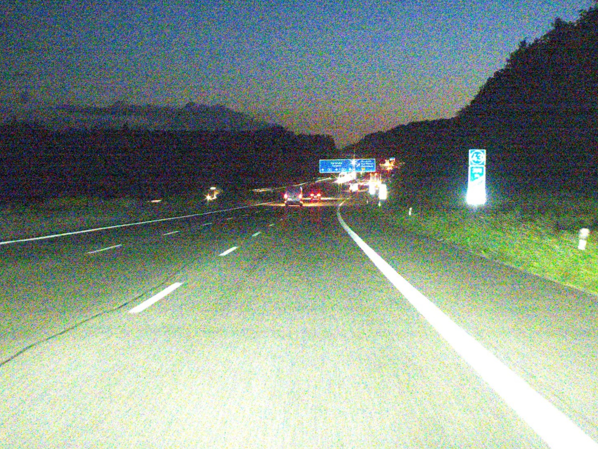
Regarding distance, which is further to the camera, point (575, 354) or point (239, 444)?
point (575, 354)

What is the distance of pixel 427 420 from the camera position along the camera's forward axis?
985 centimetres

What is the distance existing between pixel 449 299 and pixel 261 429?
12502 millimetres

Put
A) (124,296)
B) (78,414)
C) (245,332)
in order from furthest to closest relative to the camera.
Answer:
(124,296), (245,332), (78,414)

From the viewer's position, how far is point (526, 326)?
17223mm

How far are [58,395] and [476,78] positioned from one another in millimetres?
47625

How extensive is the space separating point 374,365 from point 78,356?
9.45 ft

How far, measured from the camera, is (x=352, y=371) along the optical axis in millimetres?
12560

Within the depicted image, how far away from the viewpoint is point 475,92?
5696cm

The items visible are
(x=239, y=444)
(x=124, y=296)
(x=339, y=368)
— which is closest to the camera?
(x=239, y=444)

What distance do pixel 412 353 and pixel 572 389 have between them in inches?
113

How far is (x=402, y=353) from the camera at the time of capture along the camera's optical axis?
1408 centimetres

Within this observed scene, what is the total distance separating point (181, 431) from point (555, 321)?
9.55 m

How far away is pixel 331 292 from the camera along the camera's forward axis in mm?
23156

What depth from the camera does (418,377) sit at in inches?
481

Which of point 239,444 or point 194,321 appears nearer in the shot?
point 239,444

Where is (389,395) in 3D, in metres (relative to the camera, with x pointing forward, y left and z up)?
(11.04, -0.71, -1.34)

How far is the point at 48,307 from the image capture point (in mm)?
19679

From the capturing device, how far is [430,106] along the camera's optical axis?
2259 inches

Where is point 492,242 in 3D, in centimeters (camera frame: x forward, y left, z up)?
(4144, -574, -52)

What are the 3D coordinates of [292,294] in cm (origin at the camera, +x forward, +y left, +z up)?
(2246, 10, -112)

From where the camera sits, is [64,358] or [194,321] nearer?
[64,358]

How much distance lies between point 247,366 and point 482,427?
3.76 metres
